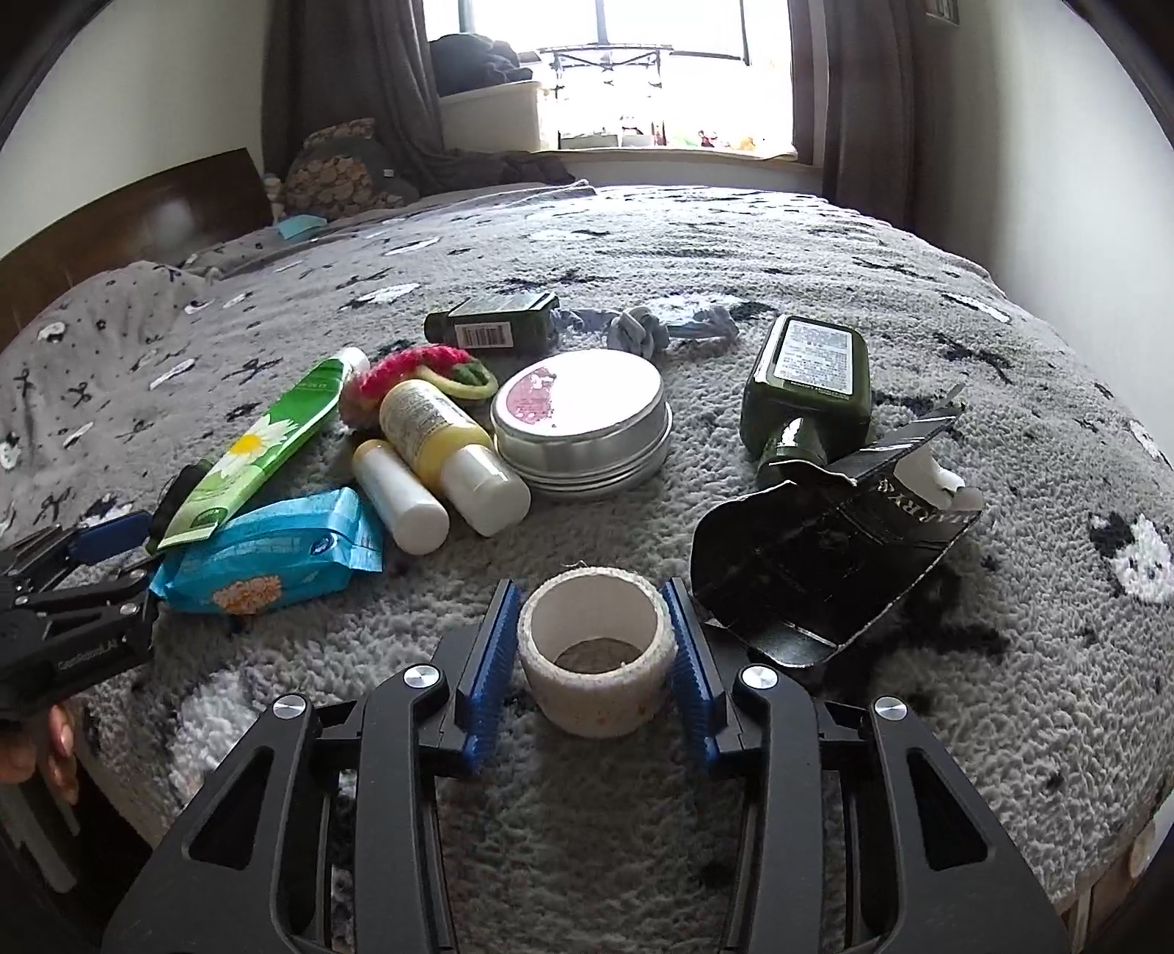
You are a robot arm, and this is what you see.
Since the crinkly blue wipes packet won't move, the torn black carton at (822, 566) must go to the left in the image to meet it.
Compared with the torn black carton at (822, 566), the round metal tin at (584, 426) sits to the left in the photo.
From the white tape roll at (595, 650), the spot where the round metal tin at (584, 426) is lies, in the camera's frame, 0 cm left, 6 cm up and 4 cm forward.
